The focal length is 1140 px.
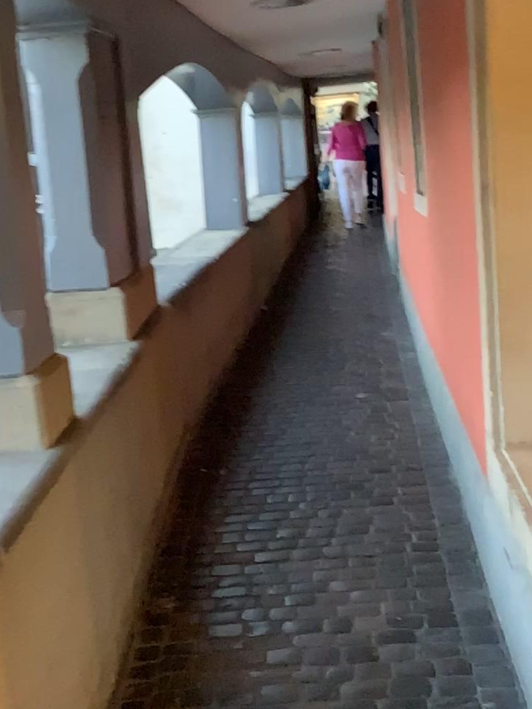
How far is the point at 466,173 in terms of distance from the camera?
3.09 metres

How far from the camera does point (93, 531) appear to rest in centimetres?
285

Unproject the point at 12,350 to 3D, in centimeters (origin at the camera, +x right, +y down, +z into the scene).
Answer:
(-60, -1, 267)

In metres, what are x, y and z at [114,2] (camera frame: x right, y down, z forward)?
(-0.53, -1.23, 3.95)

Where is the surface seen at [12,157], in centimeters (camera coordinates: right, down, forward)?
(-58, -45, 261)

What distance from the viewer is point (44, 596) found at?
2.31 m

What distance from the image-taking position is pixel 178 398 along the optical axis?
4.61 meters

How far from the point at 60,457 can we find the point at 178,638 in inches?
30.7

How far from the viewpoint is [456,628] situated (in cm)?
311

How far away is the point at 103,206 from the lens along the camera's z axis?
402cm

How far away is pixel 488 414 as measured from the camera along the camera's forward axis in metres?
3.34

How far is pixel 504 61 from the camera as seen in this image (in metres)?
2.93

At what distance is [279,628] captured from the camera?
320 centimetres
